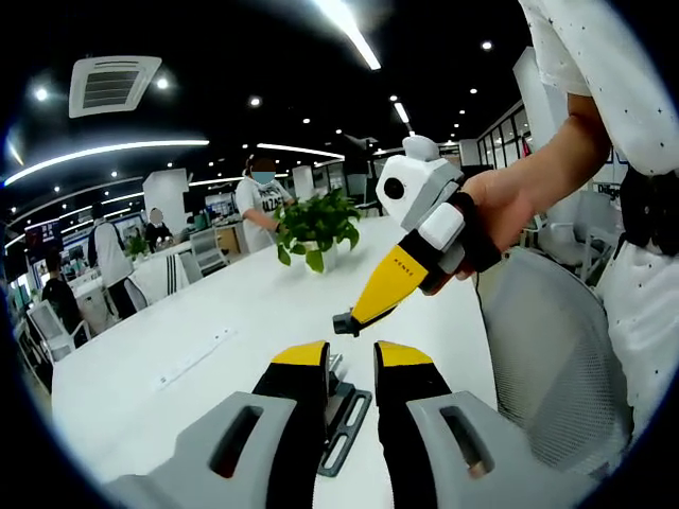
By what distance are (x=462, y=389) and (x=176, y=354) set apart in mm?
619

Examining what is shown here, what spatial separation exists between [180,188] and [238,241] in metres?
2.299

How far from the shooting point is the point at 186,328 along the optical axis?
0.521 meters

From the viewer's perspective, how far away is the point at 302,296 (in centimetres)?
66.5

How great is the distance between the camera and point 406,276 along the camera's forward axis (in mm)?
126

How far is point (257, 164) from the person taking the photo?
1627 millimetres

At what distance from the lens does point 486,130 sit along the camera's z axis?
449.3 cm

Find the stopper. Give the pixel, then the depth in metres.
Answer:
[341, 323], 0.125 metres

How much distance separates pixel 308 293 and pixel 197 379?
425mm

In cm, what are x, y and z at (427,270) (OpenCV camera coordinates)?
(4.7, 1.4, 12.7)

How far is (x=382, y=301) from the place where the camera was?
12.3 cm

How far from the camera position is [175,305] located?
68.2cm

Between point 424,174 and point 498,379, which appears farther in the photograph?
point 498,379

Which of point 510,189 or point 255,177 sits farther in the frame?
point 255,177

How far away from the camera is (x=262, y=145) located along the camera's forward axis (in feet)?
15.637

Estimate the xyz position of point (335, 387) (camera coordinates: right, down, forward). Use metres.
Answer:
(-0.018, 0.207, 0.284)

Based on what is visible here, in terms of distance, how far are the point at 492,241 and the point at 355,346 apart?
0.327 m

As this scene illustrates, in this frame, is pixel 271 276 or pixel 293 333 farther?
pixel 271 276
